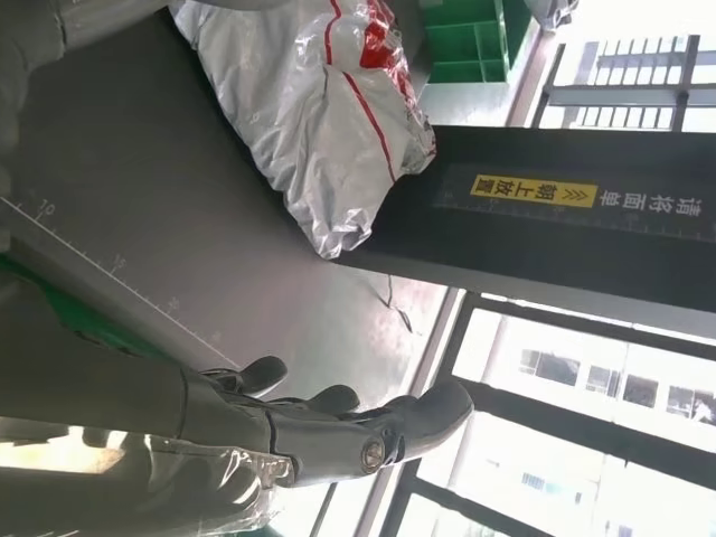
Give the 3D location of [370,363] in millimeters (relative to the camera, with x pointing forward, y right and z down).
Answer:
(613, 16, 120)

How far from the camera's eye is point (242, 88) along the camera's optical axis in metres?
0.27

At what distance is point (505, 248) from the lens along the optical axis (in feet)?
1.10

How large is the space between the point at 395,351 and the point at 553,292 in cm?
37.8

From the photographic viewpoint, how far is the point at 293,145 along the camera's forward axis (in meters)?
0.30

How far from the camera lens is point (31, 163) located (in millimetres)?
199

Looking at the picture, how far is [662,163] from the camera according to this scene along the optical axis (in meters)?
0.32

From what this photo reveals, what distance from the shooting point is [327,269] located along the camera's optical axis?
41.7 centimetres

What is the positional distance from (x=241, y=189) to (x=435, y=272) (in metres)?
0.15

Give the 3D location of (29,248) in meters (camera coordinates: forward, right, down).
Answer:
(0.206, -0.145, -0.009)

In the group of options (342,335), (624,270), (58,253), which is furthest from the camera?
(342,335)

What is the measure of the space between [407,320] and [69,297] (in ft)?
1.65

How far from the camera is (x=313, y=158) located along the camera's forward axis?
0.30 metres

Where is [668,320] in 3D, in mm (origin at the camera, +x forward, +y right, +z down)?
(290, 184, 31)

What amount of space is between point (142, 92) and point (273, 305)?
17.8cm

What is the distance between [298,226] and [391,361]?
1.149ft

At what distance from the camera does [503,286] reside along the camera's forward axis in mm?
337

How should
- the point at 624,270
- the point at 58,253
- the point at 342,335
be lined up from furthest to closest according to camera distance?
the point at 342,335 → the point at 624,270 → the point at 58,253

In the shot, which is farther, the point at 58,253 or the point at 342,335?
the point at 342,335

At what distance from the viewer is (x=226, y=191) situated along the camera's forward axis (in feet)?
0.98

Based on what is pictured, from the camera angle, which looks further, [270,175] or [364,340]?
[364,340]

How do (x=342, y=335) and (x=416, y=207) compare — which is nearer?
(x=416, y=207)

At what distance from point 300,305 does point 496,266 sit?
15.8 centimetres
